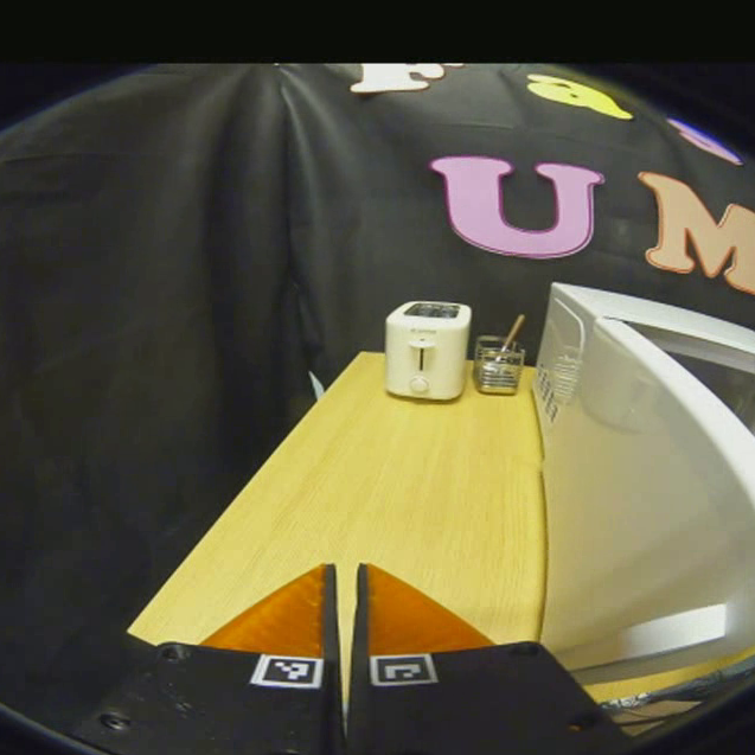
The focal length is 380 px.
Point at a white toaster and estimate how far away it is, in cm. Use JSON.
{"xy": [423, 324], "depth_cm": 51.6}
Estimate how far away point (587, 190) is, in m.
0.433
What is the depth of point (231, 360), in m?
0.632
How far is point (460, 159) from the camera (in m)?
0.491
